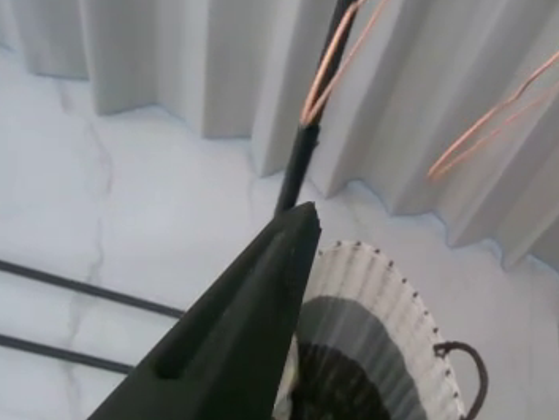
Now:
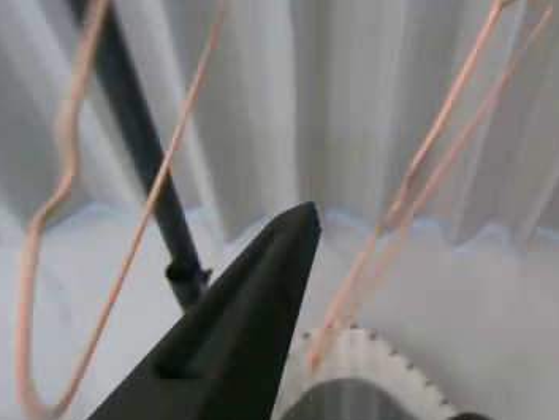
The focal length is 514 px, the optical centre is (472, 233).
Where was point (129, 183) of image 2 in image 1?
[203, 96]
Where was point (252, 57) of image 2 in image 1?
[355, 26]
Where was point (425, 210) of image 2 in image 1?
[439, 205]
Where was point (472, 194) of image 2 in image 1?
[485, 202]
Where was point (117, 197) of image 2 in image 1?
[182, 106]
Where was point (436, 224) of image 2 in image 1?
[443, 221]
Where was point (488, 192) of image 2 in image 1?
[498, 205]
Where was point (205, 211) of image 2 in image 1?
[251, 144]
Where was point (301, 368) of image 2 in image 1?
[327, 270]
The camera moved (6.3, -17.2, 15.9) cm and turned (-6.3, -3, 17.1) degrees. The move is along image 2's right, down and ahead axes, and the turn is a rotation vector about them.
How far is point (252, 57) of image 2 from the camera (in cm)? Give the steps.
Same point in image 1: (355, 26)
Lens distortion: small
Corrected for the turn = (355, 26) rotated by (6.3, 3, -17.1) degrees = (312, 3)
Disparity in x = 312 − 252 = 60 px
Pixels from centre = 312 − 472 = -160 px
Depth = (focal length × move right − pixels from centre × move ahead) ÷ disparity = (514 × 6.3 − (-160) × 15.9) ÷ 60 = (3238.2 − (-2544)) ÷ 60 = 5782.2 ÷ 60 = 96.4 cm
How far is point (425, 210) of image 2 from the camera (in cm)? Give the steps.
Same point in image 1: (439, 205)
Lens distortion: small
Corrected for the turn = (439, 205) rotated by (6.3, 3, -17.1) degrees = (450, 156)
Disparity in y = 156 − 210 = -54 px
Pixels from centre = 156 − 233 = -77 px
Depth = (focal length × move down − pixels from centre × move ahead) ÷ disparity = (514 × (-17.2) − (-77) × 15.9) ÷ (-54) = (-8840.8 − (-1224.3)) ÷ (-54) = -7616.5 ÷ (-54) = 141.0 cm
